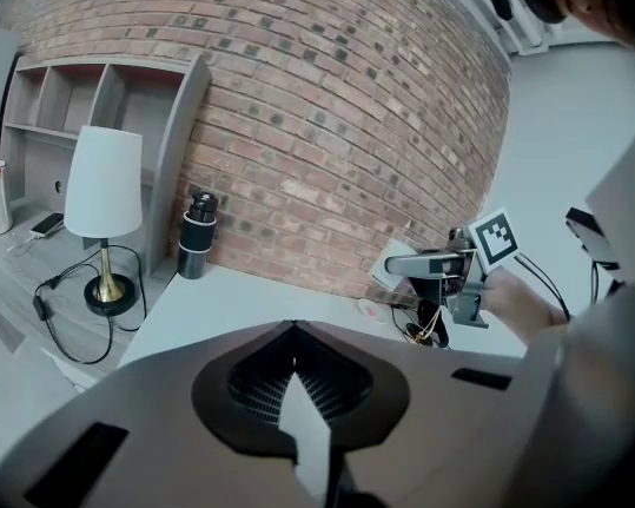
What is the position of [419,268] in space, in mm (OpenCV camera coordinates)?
(138, 21, 229)

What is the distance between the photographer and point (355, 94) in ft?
1.44

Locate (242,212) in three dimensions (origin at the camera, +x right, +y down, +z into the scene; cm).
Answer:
(-23.6, -12.9, 51.7)

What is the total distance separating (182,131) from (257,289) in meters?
0.52

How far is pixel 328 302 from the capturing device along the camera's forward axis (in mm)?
704

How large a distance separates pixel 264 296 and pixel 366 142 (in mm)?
614

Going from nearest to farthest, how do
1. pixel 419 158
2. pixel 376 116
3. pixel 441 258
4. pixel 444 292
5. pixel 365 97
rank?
pixel 441 258 < pixel 444 292 < pixel 365 97 < pixel 376 116 < pixel 419 158

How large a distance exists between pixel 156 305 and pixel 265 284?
0.36 meters

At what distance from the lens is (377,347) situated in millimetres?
81

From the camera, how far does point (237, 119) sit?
387 millimetres

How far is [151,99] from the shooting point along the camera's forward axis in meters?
0.26

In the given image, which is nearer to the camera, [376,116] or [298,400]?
[298,400]

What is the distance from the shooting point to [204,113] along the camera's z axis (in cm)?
34.9

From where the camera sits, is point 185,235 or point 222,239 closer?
point 185,235

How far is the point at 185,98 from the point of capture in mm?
245

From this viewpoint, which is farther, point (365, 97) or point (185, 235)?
point (365, 97)

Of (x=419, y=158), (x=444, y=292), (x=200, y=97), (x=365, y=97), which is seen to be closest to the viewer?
(x=444, y=292)

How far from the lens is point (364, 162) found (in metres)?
0.55

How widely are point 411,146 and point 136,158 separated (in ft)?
2.65

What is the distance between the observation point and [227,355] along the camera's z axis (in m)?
0.07

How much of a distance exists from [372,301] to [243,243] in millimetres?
665

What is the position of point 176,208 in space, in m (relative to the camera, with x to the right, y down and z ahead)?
(-0.442, -0.139, 0.443)

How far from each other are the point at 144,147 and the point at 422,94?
97.6 cm
